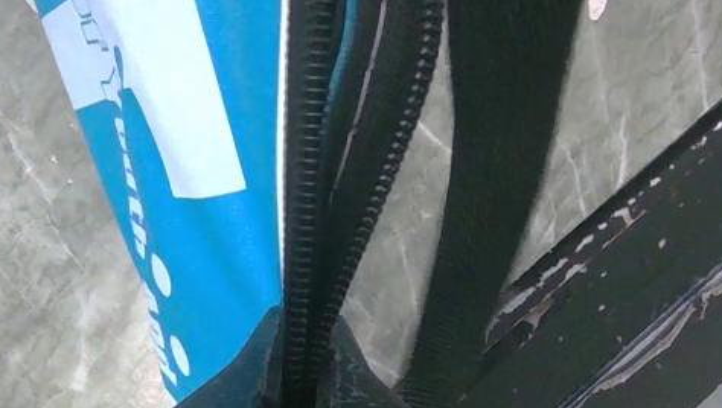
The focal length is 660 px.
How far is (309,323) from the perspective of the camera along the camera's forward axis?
107mm

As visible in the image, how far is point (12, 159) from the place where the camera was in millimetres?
226

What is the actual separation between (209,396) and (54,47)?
17.0 centimetres

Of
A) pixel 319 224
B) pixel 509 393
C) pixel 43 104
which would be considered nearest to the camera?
pixel 319 224

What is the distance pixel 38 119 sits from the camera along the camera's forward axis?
0.743ft

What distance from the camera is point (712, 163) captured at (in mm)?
310

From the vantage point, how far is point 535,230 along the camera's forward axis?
29.0 centimetres

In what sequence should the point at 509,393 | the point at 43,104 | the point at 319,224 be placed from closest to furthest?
the point at 319,224 → the point at 43,104 → the point at 509,393

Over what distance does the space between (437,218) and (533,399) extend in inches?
4.00

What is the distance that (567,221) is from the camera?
29.4 centimetres

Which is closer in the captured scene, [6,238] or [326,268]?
[326,268]

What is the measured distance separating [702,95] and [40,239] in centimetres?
28.5

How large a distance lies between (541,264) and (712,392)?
124 millimetres

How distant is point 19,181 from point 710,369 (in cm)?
32.4

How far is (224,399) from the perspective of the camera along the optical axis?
9.0 cm

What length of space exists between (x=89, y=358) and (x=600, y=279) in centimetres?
22.4

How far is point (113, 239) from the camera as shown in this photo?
0.240m

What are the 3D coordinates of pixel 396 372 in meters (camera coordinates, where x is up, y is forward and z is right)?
(-0.074, 0.284, 0.015)

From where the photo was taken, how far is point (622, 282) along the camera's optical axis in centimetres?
30.7

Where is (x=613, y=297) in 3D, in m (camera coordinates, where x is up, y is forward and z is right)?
(-0.044, 0.307, 0.117)

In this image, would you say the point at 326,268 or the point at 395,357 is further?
the point at 395,357

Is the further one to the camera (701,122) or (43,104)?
(701,122)

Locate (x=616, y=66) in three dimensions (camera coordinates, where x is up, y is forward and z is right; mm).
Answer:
(58, 287, 108)
